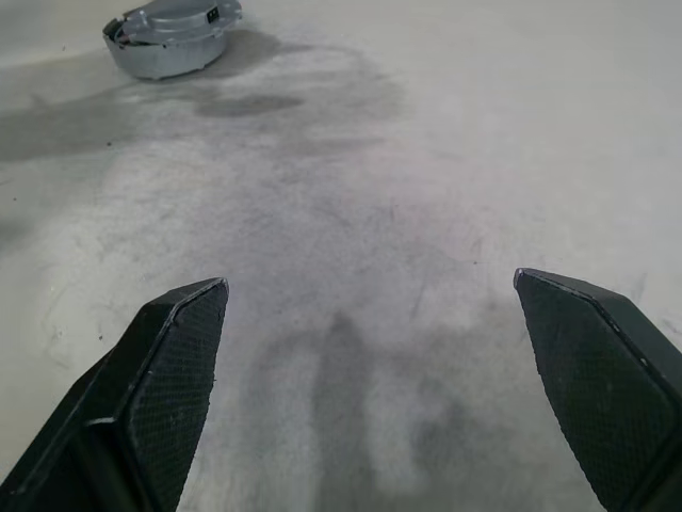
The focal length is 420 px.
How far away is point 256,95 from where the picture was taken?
0.30 m

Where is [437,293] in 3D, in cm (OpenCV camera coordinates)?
(4.4, 1.6, 17.9)

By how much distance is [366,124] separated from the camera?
26.4 centimetres

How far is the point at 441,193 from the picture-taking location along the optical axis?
21.8 centimetres

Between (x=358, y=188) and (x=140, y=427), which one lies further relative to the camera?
(x=358, y=188)

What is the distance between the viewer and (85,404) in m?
0.06

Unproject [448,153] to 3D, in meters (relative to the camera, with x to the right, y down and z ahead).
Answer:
(0.065, -0.058, 0.238)

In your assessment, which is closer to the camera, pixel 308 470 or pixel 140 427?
pixel 140 427

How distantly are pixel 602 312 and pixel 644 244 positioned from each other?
0.479 ft

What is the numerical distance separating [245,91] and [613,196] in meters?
0.24

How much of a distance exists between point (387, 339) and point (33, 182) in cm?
23.4

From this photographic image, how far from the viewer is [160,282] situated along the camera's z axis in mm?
195

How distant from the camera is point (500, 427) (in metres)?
0.14

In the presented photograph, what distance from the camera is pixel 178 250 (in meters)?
0.21

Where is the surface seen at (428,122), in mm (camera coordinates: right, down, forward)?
(59, -82, 260)

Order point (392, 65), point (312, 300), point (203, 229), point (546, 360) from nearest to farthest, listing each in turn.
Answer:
point (546, 360) < point (312, 300) < point (203, 229) < point (392, 65)

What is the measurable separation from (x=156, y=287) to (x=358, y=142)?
0.14 metres

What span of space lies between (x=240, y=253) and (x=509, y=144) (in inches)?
6.36

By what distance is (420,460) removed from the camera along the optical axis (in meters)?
0.14

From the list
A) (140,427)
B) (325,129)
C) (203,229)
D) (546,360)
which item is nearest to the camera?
(140,427)

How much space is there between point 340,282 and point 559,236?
103 millimetres

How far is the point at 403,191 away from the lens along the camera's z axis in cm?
22.1
